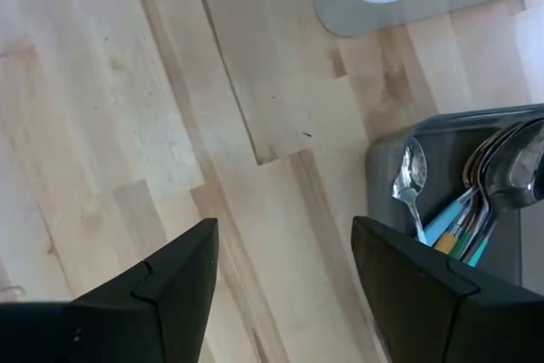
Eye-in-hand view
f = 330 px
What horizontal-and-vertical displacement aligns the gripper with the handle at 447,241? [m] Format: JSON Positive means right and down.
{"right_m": 0.131, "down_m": 0.076}
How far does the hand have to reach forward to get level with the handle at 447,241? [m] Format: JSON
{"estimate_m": 0.121}
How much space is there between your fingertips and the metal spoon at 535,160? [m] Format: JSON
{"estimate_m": 0.195}
